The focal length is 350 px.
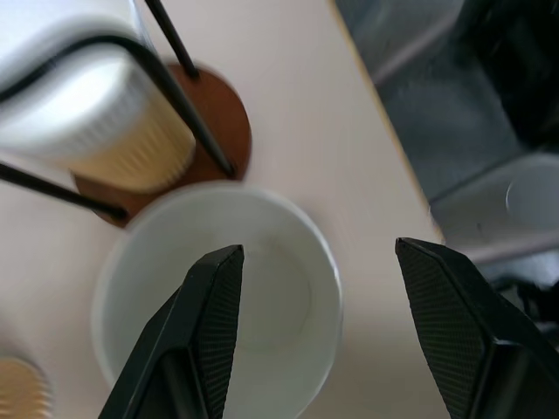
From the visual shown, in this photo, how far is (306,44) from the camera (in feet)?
0.664

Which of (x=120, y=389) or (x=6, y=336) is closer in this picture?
(x=120, y=389)

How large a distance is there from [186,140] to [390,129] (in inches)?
4.50

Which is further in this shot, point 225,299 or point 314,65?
point 314,65

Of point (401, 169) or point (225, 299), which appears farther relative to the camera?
point (401, 169)

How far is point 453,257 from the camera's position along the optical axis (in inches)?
3.12

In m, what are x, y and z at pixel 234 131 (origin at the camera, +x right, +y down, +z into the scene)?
(-0.025, -0.044, 0.191)

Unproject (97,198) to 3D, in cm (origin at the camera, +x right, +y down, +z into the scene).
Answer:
(-10.2, -0.7, 19.0)

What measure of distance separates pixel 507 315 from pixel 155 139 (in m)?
0.134

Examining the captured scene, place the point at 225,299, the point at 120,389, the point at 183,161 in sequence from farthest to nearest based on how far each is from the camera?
the point at 183,161
the point at 225,299
the point at 120,389

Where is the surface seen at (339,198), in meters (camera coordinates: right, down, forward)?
(0.033, -0.007, 0.190)

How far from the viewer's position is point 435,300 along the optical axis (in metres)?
0.079

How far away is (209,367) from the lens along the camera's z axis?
6.8 cm

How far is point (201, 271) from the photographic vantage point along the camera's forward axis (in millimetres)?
79

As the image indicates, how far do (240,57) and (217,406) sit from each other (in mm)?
184

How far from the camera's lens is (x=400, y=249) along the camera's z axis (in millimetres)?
102

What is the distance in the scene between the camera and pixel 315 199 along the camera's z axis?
0.189 meters

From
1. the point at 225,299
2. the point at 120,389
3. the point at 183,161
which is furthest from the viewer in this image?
the point at 183,161

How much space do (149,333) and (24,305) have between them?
17.5 centimetres

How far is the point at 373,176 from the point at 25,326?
0.210 metres

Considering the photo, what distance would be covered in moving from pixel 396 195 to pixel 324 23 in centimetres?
11.2

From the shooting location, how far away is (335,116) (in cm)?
19.7

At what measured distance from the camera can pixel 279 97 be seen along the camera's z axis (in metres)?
0.198
